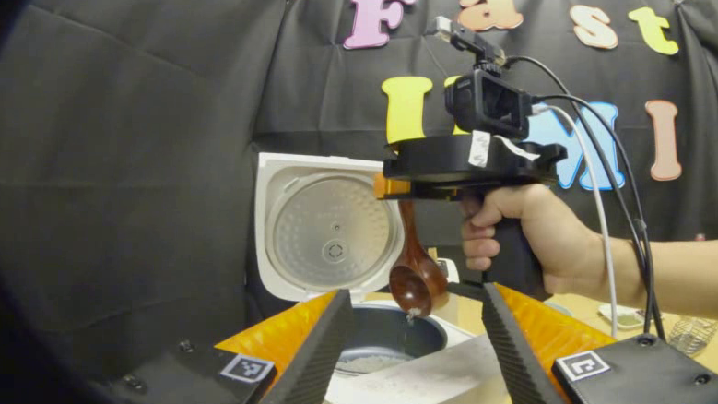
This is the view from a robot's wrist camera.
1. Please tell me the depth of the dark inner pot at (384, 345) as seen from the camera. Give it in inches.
The dark inner pot at (384, 345) sits about 18.7 in away.
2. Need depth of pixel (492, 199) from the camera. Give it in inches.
Depth: 8.1 in.
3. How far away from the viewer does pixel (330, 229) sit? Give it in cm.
Pixel (330, 229) sits about 43.6 cm away.
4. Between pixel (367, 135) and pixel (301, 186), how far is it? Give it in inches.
It's about 24.1 in.
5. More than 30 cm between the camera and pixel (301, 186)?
Yes.
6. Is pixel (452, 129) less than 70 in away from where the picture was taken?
Yes.
